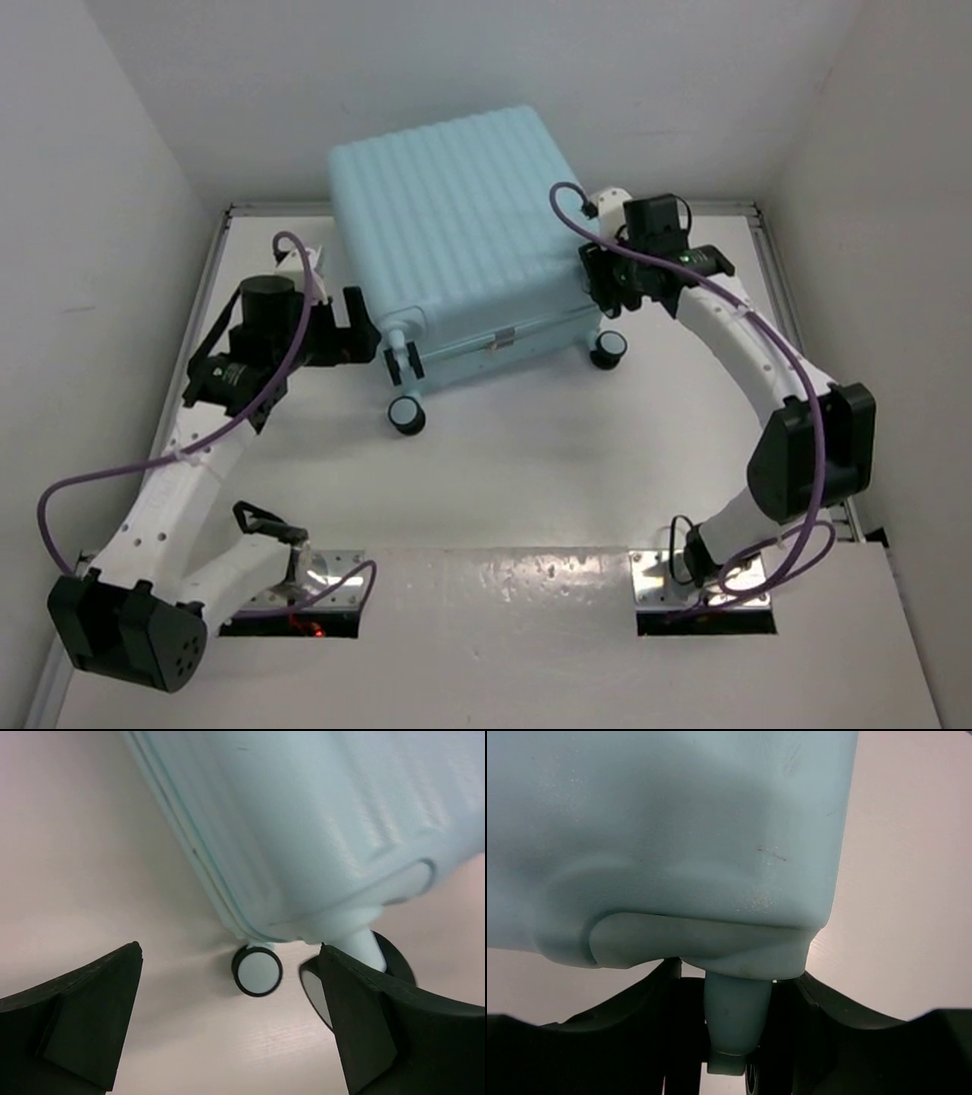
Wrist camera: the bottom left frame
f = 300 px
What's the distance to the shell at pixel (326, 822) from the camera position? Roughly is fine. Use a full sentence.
The shell at pixel (326, 822) lies at roughly 14 cm from the camera.

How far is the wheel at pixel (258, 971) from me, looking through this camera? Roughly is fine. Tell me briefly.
The depth of the wheel at pixel (258, 971) is 33 cm.

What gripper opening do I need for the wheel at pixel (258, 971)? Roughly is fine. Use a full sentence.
The real width of the wheel at pixel (258, 971) is roughly 6 cm.

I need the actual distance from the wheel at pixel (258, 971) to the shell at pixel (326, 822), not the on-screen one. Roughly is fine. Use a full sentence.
The segment joining the wheel at pixel (258, 971) and the shell at pixel (326, 822) has a length of 22 cm.

